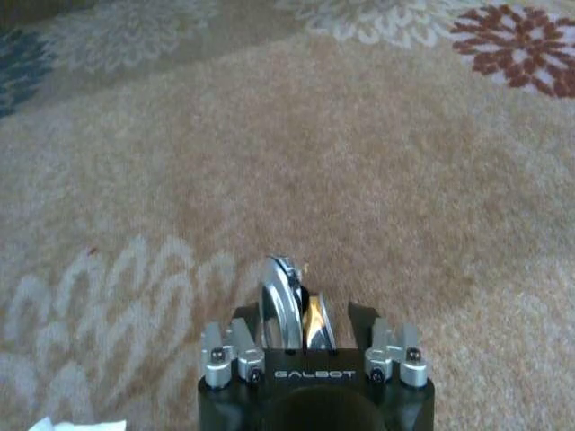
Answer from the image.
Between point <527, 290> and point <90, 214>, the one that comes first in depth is point <527, 290>.
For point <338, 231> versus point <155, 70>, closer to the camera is point <338, 231>.
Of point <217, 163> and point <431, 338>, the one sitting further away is point <217, 163>.
